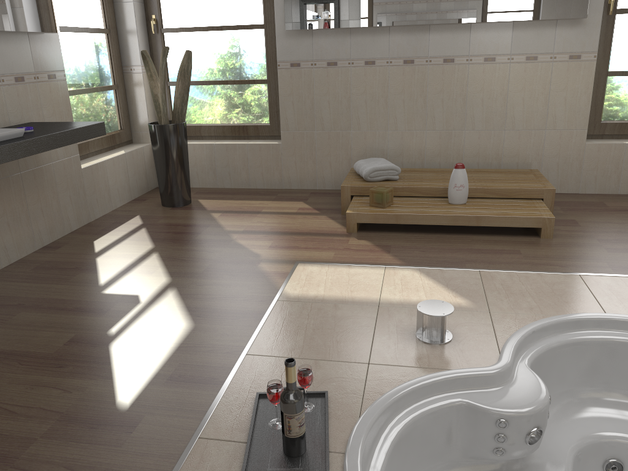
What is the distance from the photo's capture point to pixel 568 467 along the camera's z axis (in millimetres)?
2087

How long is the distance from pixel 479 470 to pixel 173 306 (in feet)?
4.98

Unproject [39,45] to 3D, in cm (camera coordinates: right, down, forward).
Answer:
(-172, -119, 341)

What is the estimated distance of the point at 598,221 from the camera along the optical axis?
364cm

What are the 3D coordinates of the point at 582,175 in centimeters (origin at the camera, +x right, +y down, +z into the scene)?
(212, -47, 428)

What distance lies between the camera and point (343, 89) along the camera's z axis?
4409mm

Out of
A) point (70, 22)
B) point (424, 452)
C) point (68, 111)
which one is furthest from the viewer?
point (70, 22)

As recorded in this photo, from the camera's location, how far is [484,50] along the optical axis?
4.12 metres

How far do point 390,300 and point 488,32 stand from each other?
2534 millimetres

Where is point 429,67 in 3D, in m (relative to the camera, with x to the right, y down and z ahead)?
(0.90, -1.31, 4.23)

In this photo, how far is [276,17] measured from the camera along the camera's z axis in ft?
14.2

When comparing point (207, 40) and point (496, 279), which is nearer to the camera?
point (496, 279)

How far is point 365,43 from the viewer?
4264 mm

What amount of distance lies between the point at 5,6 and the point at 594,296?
3446 mm

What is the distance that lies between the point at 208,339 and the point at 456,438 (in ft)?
3.49

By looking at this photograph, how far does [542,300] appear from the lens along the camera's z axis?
8.37 feet

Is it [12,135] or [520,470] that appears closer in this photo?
[520,470]

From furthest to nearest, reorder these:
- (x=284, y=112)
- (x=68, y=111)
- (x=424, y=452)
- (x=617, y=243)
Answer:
(x=284, y=112), (x=68, y=111), (x=617, y=243), (x=424, y=452)

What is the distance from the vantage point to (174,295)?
273 centimetres

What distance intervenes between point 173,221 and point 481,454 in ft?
8.94

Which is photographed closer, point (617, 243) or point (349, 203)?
point (617, 243)

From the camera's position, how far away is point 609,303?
8.22 ft

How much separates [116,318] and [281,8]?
2.89m
